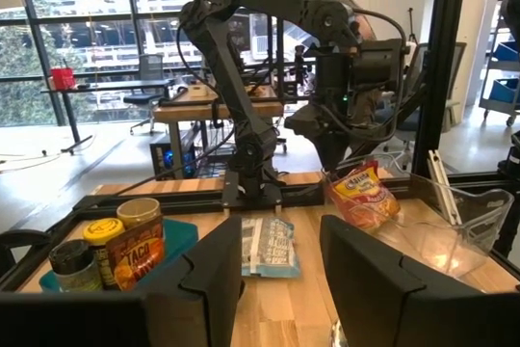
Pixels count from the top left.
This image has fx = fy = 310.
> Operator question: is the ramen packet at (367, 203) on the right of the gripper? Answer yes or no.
Yes.
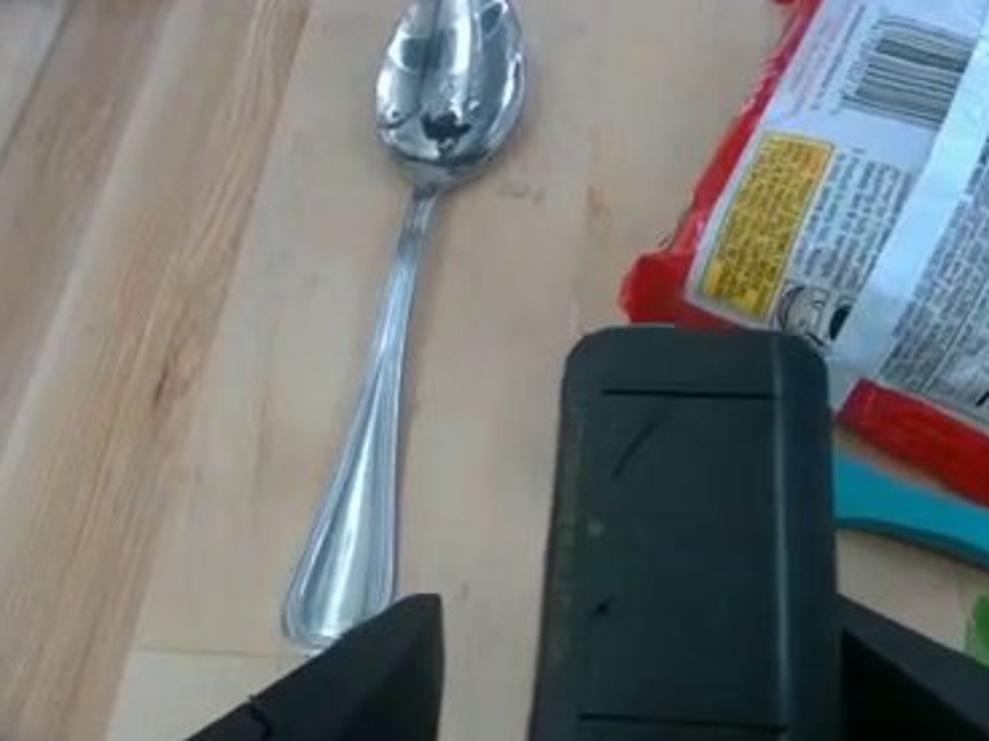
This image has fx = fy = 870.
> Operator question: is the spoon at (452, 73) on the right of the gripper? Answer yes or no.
No.
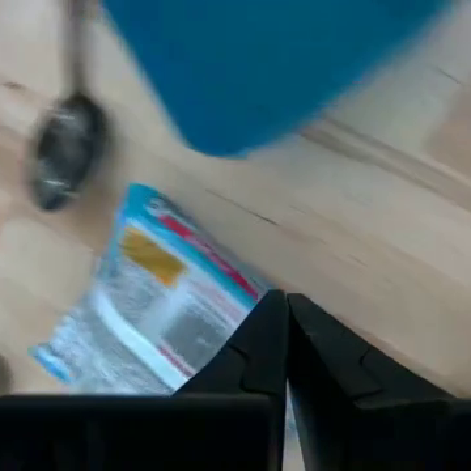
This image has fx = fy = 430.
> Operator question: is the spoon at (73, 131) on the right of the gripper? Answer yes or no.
No.
